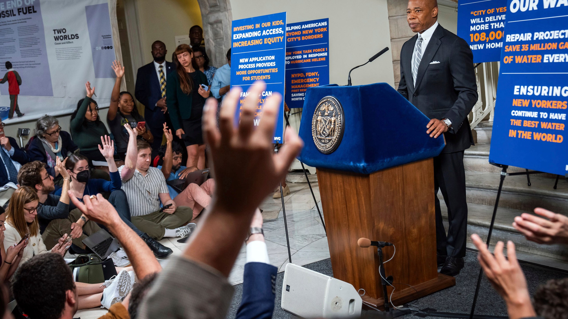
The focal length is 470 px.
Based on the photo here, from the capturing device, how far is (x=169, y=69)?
5672mm

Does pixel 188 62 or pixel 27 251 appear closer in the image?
pixel 27 251

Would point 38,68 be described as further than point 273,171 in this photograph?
Yes

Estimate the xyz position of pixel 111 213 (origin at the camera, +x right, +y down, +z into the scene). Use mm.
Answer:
(-460, 145, 1249)

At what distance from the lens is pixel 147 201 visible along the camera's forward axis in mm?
4148

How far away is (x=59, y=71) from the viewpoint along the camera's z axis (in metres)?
5.31

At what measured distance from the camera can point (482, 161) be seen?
3.99 meters

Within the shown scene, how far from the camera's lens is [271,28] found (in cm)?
376

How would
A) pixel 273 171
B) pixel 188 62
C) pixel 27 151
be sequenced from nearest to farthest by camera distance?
pixel 273 171 → pixel 27 151 → pixel 188 62

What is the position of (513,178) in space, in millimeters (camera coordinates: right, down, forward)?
(1790, 151, 3645)

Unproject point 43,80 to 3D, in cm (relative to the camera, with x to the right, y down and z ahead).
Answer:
(-269, -88, 521)

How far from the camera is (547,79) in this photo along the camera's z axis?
2.04m

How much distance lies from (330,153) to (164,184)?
2.38 metres

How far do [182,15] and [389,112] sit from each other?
6.56 meters

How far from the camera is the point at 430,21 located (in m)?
2.78

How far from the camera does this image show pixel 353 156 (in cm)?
221

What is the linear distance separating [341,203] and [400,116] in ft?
1.75

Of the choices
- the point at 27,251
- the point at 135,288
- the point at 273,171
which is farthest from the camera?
the point at 27,251

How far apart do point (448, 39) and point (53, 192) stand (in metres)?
3.21

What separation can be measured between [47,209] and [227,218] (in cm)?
358

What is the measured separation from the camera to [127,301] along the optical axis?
1657 millimetres

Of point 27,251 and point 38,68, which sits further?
point 38,68

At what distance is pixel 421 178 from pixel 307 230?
5.71ft
